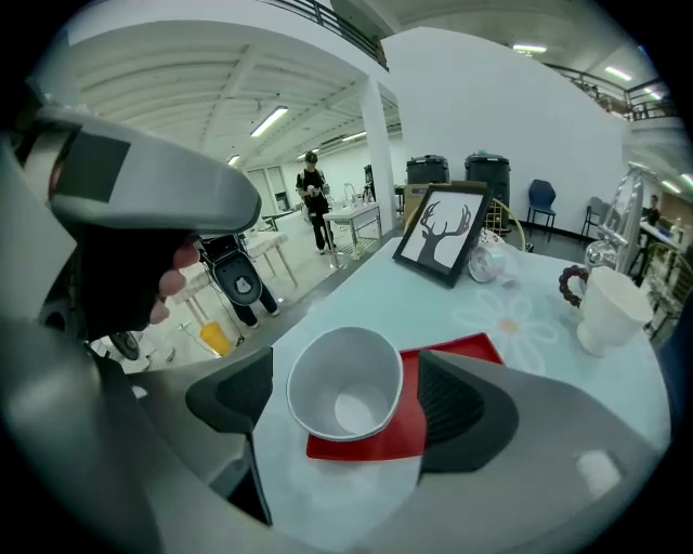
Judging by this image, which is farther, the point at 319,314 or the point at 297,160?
the point at 297,160

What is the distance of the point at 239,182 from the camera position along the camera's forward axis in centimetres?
5.1

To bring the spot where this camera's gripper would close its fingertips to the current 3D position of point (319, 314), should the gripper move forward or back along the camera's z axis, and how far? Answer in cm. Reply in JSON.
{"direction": "forward", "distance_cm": 15.7}

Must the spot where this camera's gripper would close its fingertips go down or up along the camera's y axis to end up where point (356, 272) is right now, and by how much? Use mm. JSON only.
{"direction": "up", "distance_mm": 55}

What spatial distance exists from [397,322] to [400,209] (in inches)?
125.83

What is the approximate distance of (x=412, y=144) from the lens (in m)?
2.211

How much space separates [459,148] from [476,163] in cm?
69.5

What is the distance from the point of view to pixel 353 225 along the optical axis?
6.026 feet

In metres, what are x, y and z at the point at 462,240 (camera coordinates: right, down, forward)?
(0.206, -0.057, 0.248)

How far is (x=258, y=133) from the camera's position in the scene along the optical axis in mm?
2374

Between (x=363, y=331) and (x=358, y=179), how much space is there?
198.16 inches

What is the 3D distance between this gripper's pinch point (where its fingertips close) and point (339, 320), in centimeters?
13.8

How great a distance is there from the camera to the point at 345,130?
12.015 feet

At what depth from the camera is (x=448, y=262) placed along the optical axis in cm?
25.9

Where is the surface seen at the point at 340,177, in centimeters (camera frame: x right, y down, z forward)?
(-14.2, -293.6, 463.7)

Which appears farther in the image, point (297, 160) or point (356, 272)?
point (297, 160)

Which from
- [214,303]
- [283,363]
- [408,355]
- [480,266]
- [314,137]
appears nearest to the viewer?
[408,355]

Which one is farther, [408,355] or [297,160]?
[297,160]

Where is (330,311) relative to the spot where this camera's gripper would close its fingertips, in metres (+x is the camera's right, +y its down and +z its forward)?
(-0.017, 0.010, 0.159)

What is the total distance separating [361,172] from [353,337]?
197.28 inches

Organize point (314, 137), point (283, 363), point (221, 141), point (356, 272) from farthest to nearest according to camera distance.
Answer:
point (314, 137) > point (221, 141) > point (356, 272) > point (283, 363)

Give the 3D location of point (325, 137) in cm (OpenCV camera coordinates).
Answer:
(-58.0, -397.2, 399.1)

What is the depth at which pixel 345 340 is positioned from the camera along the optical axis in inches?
4.82

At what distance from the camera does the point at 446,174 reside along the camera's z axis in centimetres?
179.9

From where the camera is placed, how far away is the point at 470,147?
169.3 cm

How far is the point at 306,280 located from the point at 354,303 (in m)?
1.828

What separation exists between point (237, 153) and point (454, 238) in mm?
5657
